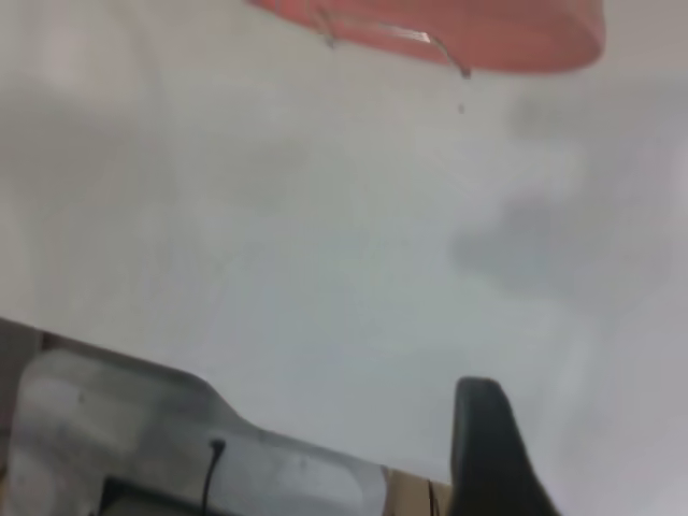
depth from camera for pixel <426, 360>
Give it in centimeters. 43.5
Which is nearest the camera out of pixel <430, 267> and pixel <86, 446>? pixel <430, 267>
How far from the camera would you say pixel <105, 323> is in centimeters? 47.6
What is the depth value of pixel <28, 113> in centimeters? 45.8
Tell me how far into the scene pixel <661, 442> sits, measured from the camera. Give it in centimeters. 41.4
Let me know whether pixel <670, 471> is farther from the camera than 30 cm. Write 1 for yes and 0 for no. 0
